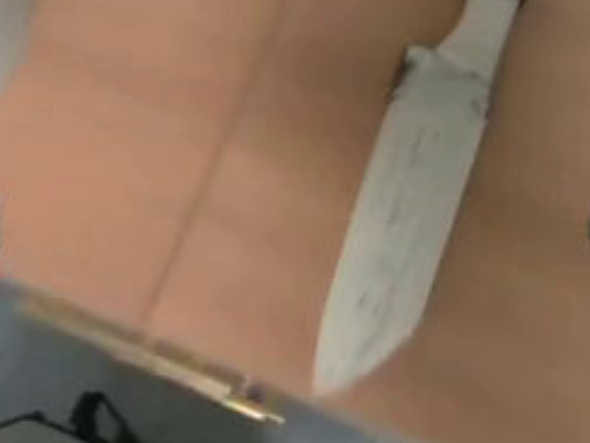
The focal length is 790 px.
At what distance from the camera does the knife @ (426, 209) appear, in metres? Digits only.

0.367

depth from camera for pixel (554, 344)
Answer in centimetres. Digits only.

36.3

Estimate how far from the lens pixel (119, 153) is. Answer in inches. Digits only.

15.4

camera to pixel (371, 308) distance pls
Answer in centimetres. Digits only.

35.8

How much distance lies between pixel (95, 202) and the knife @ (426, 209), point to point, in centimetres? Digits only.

16.0

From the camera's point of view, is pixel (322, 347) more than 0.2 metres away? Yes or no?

Yes

